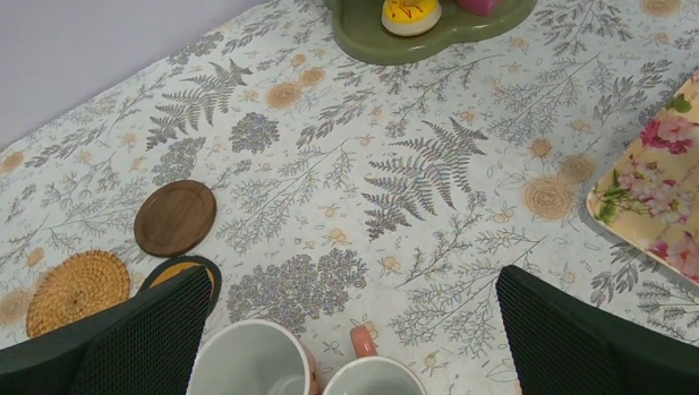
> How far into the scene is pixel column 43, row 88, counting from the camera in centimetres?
Roughly 61.2 cm.
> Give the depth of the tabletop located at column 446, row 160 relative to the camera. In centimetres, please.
Approximately 47.6 cm.
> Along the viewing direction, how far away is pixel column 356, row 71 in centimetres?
I'd say 56.6 cm.
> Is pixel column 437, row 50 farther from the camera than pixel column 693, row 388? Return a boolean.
True
